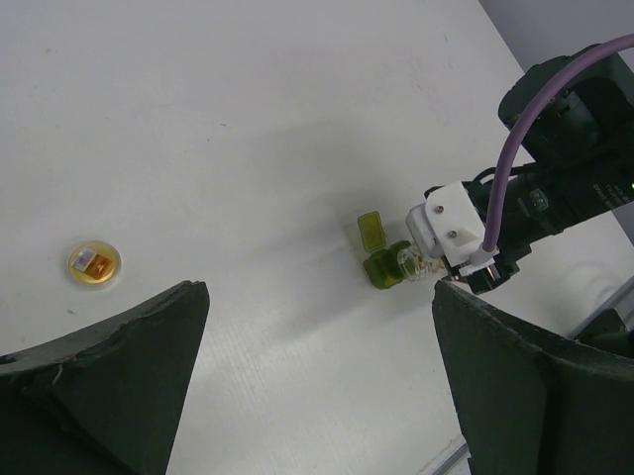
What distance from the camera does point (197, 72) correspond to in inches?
16.97

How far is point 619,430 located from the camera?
0.056m

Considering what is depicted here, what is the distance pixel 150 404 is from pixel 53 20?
17.51 inches

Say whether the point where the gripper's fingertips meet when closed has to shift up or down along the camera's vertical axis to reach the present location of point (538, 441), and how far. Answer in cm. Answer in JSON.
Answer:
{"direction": "down", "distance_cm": 2.1}

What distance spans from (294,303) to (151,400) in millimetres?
284

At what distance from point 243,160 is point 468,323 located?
0.347m

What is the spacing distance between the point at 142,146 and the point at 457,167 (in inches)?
16.17

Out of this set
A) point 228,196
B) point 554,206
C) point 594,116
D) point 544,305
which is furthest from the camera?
point 544,305

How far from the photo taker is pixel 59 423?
68 millimetres

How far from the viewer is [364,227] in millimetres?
413

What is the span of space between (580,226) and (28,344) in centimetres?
73.6

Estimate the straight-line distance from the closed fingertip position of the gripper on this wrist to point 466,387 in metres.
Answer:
0.062

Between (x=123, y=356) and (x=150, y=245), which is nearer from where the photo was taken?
(x=123, y=356)

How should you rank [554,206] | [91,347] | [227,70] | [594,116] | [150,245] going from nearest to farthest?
1. [91,347]
2. [594,116]
3. [554,206]
4. [150,245]
5. [227,70]

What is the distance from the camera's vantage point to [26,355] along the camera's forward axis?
75mm

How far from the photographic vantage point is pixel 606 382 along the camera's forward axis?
2.25 inches

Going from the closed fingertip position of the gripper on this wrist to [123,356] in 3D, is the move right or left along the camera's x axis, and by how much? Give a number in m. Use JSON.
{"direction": "left", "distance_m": 0.045}

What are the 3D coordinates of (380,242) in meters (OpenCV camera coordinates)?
(0.070, 0.002, 0.428)

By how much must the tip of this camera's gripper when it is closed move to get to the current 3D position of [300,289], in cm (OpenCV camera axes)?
(-1.7, 3.0, 24.4)

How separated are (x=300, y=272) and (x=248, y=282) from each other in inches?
2.21

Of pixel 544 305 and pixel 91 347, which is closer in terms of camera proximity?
pixel 91 347

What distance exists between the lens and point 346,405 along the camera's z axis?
1.217 feet

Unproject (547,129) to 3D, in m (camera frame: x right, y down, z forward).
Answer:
(0.150, -0.074, 0.252)

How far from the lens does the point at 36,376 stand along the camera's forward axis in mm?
62

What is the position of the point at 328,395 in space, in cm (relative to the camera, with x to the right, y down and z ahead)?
(1.0, 14.6, 36.7)

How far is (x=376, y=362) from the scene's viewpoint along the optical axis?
15.72 inches

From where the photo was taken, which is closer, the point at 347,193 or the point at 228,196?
the point at 228,196
